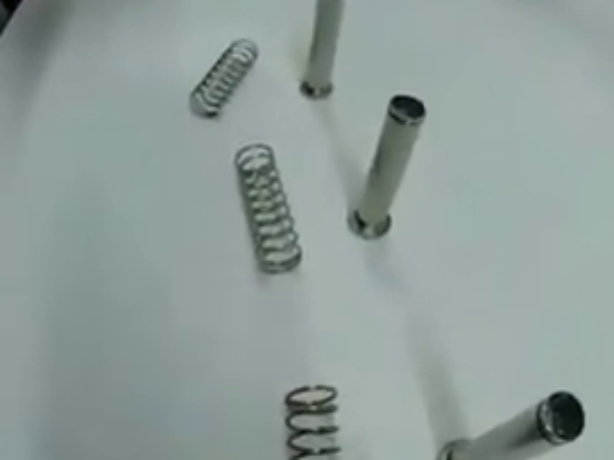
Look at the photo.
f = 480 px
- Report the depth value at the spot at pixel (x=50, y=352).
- 13.6cm
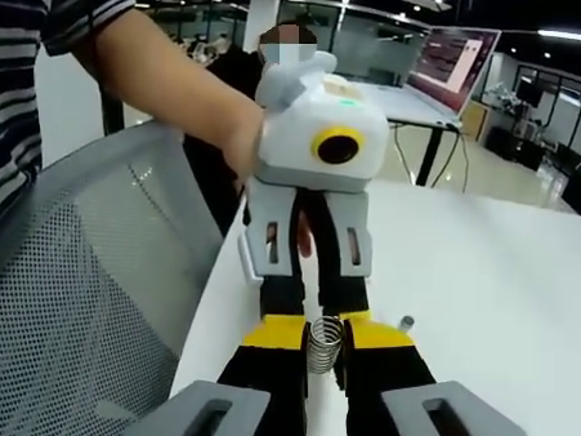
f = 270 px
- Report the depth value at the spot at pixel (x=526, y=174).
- 317.0cm
